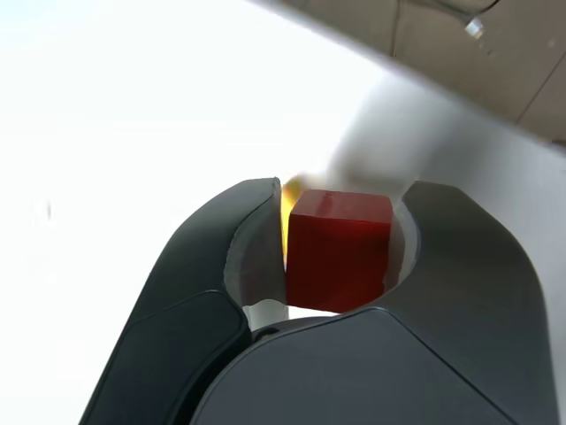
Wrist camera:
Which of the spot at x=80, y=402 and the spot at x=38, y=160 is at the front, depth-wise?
spot at x=38, y=160
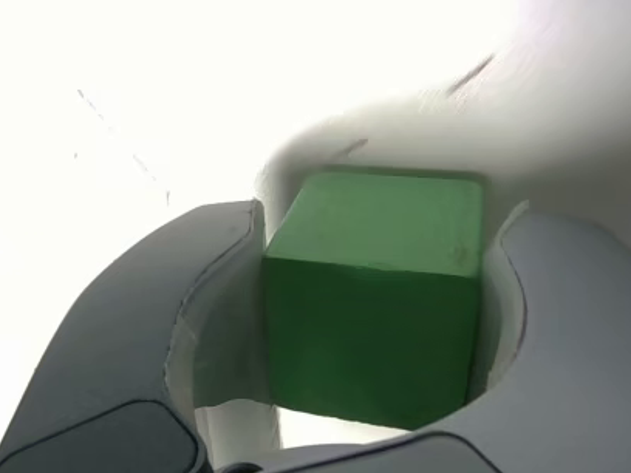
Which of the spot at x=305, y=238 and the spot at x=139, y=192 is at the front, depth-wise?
spot at x=305, y=238
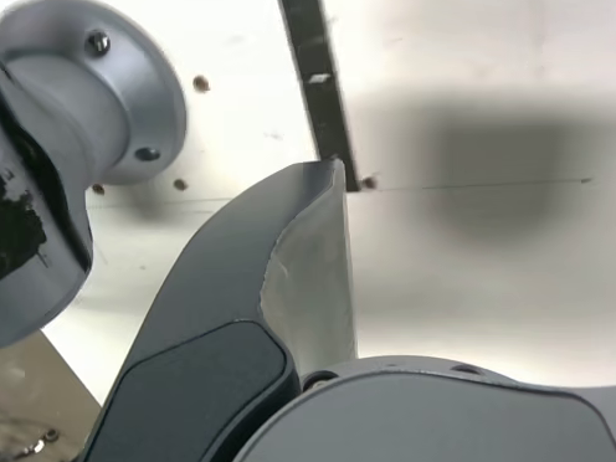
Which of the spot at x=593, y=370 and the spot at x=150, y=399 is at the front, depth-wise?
spot at x=150, y=399
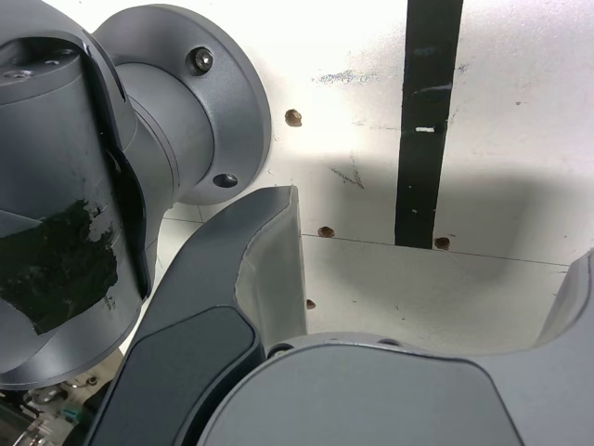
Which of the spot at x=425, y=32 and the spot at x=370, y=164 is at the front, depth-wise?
spot at x=425, y=32
